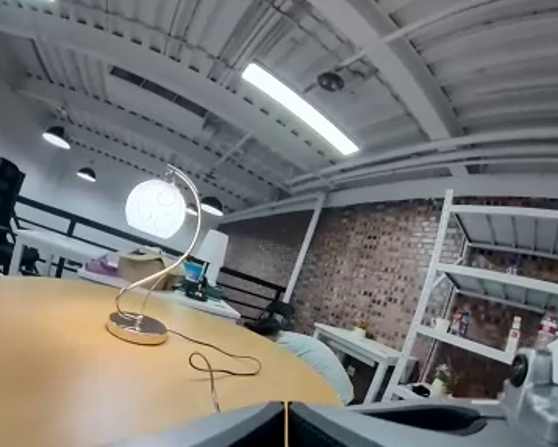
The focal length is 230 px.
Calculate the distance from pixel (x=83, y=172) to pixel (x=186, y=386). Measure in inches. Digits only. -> 236.4
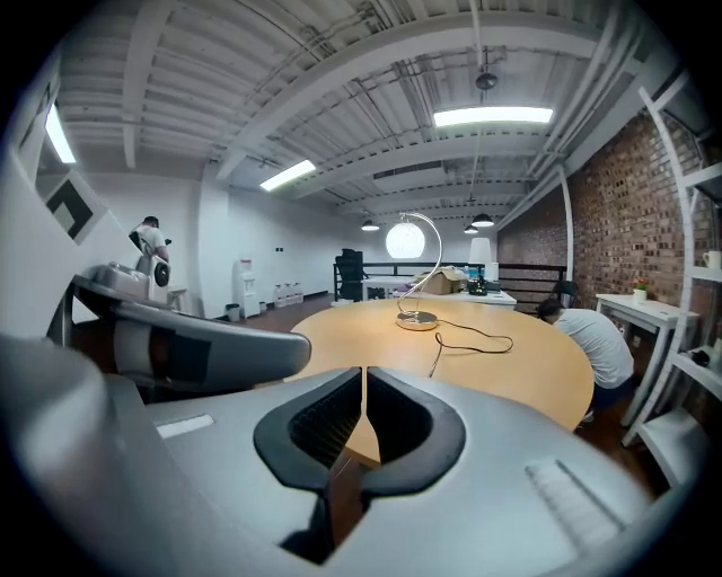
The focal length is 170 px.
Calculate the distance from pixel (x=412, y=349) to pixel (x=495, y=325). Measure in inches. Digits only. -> 15.3
